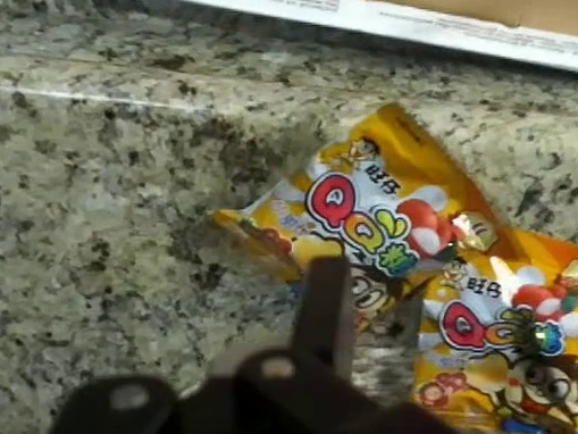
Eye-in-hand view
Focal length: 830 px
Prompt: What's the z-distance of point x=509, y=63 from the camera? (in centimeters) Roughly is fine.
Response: 45 cm

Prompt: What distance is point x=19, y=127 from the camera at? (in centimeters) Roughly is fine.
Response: 37 cm

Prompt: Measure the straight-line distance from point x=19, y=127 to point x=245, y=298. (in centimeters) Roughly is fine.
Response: 12 cm

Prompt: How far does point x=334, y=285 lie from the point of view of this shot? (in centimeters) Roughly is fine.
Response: 14 cm

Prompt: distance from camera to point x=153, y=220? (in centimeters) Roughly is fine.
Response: 39 cm

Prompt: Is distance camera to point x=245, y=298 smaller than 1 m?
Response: Yes

